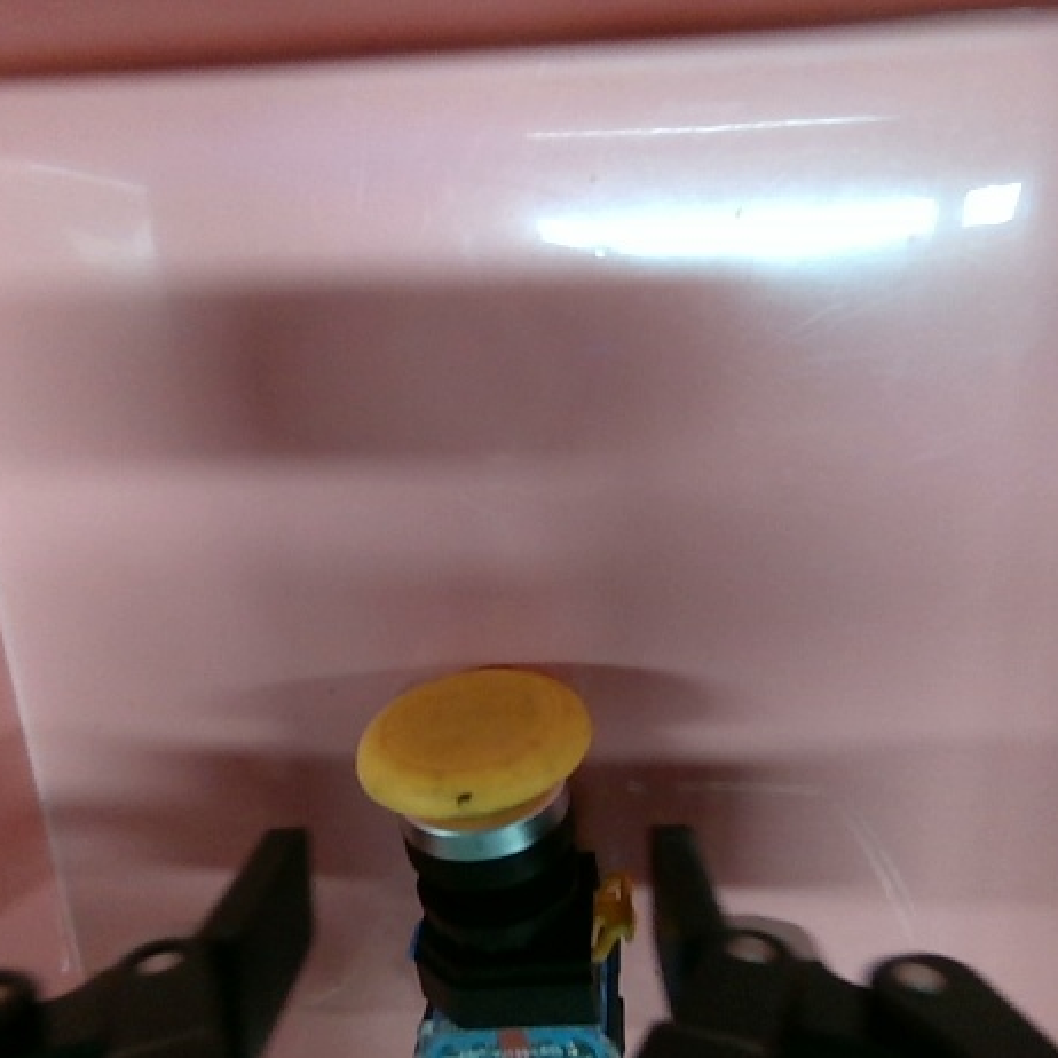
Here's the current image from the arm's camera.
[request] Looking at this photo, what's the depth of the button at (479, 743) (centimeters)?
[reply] 15.0 centimeters, roughly.
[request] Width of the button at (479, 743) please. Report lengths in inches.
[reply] 1.6 inches
